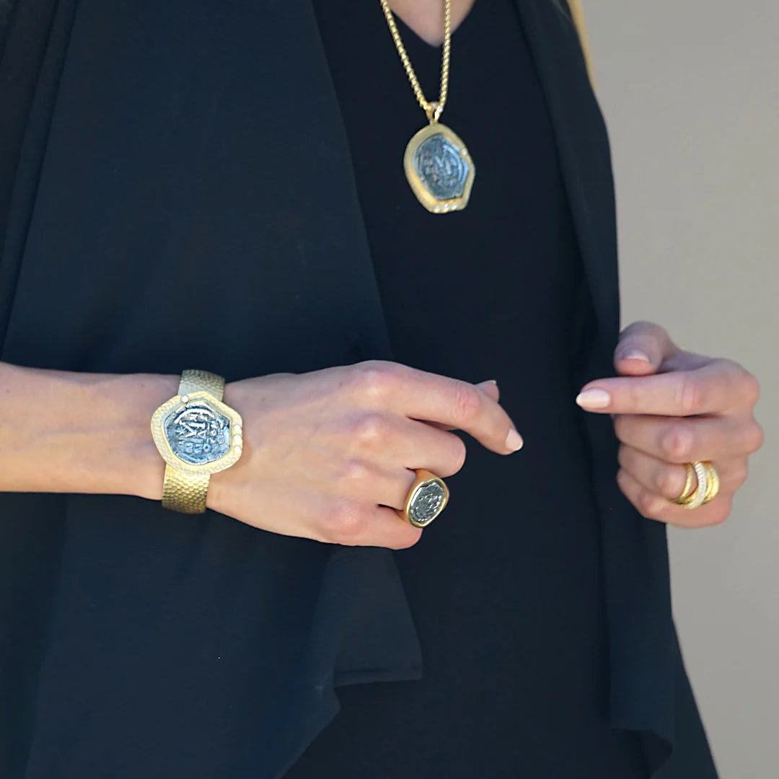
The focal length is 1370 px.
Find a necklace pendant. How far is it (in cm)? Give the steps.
Location: (439, 169)
Opposite edges: (428, 125), (450, 212)
Size in the image = sqrt((450 - 428)^2 + (212 - 125)^2) = 90 px
Actual size ≈ 4.0 cm
Depth = focal length * actual size / size in the image = 1370 * 4.0 / 90 = 60.9 cm
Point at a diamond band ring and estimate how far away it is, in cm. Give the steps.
Location: (700, 485)
Opposite edges: (687, 508), (710, 463)
Size in the image = sqrt((710 - 687)^2 + (508 - 463)^2) = 51 px
Actual size ≈ 2.4 cm
Depth = focal length * actual size / size in the image = 1370 * 2.4 / 51 = 64.5 cm
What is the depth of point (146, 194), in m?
0.549
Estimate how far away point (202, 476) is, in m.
0.516
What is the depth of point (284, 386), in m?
0.526
